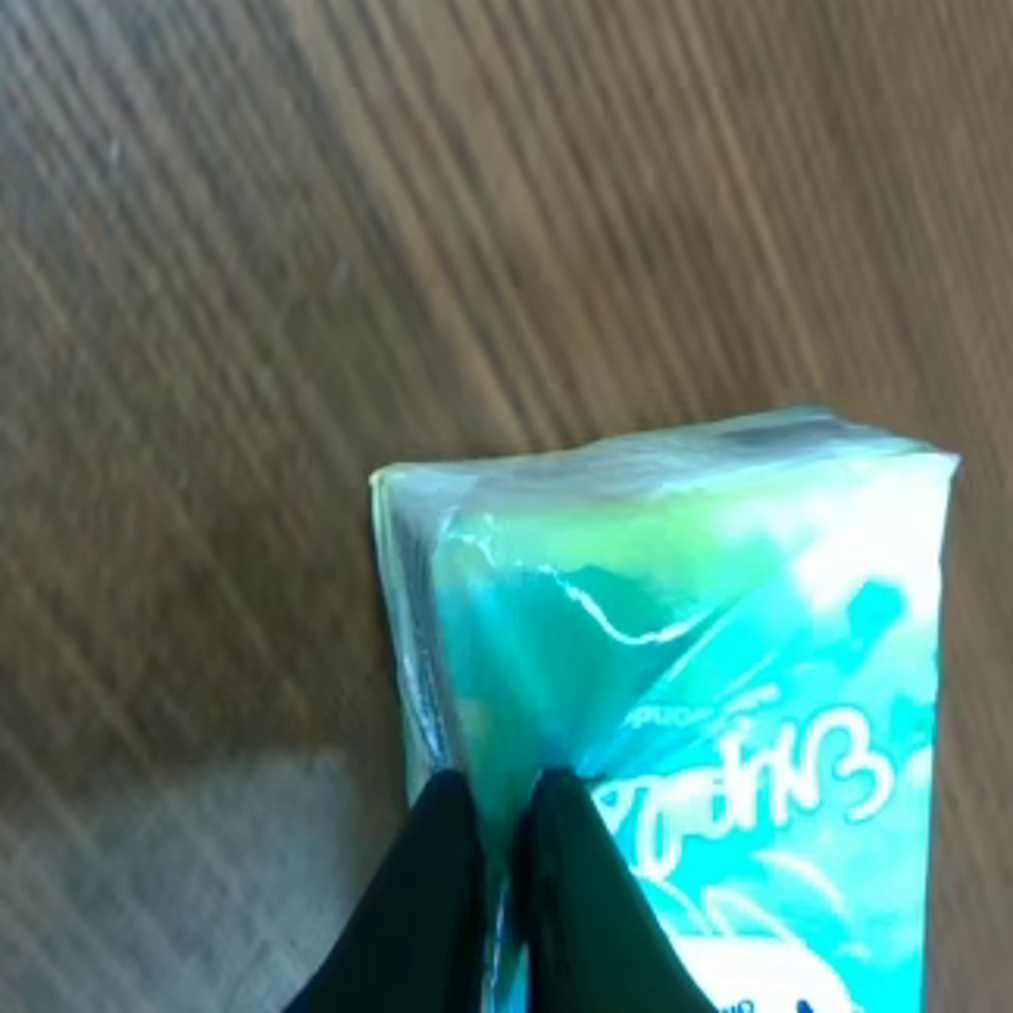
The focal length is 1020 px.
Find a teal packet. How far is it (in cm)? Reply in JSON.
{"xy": [661, 589], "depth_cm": 9.7}
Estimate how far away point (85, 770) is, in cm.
9.6
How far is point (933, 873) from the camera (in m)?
0.145
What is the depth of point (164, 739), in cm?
9.9
